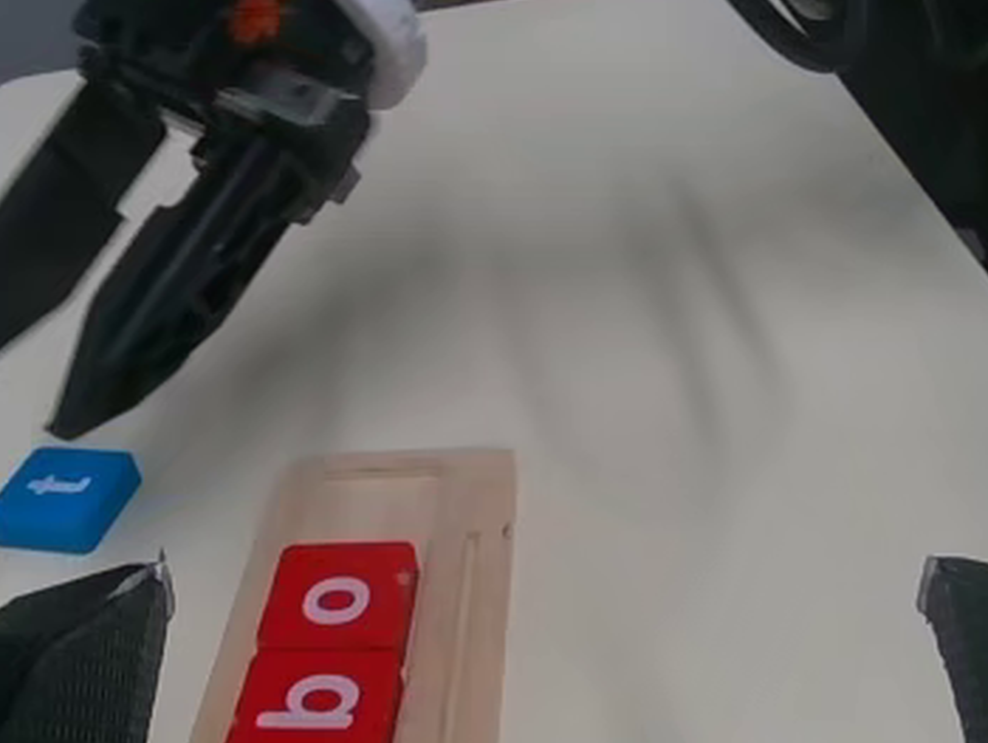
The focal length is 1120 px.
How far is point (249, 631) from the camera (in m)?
0.262
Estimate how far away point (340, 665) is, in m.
0.243
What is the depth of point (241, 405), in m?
0.339
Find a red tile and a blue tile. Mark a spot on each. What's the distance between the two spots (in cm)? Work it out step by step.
Red tile: at (320, 707), depth ≈ 23.4 cm
Blue tile: at (60, 501), depth ≈ 30.2 cm
Difference across the image ≈ 8.9 cm
Depth difference = 30.2 - 23.4 = 6.8 cm
Straight-line distance = √(difference across the image² + depth difference²) = √(8.9² + 6.8²) = 11.2 cm
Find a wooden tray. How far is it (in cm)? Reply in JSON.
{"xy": [444, 501], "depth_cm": 29.2}
